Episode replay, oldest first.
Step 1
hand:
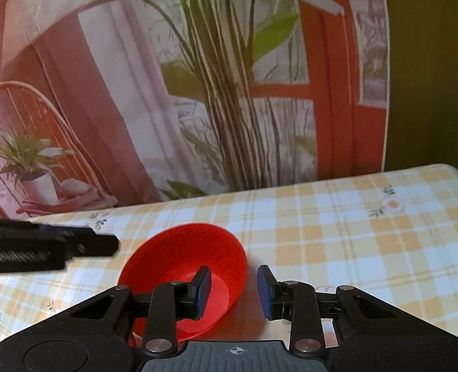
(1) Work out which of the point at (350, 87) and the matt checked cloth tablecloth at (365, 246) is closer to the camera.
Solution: matt checked cloth tablecloth at (365, 246)
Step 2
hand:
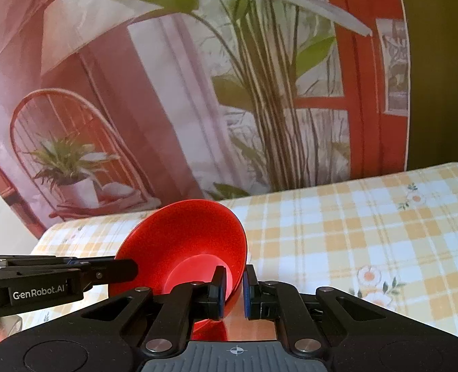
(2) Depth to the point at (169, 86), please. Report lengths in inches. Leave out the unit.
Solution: 15
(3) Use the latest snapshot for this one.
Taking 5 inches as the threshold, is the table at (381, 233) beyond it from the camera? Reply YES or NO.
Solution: YES
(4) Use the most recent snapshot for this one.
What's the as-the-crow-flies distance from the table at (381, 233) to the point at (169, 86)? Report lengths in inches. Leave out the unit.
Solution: 14
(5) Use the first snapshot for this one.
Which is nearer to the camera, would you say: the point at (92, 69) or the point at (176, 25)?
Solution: point at (176, 25)
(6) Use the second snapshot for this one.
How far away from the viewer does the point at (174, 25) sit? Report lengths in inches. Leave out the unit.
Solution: 12
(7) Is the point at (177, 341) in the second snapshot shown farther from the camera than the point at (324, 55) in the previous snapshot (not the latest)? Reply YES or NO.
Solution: NO
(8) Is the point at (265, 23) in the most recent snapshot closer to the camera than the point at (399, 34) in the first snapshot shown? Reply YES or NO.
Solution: NO
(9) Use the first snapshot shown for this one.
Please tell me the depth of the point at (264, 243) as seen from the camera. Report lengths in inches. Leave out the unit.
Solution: 10
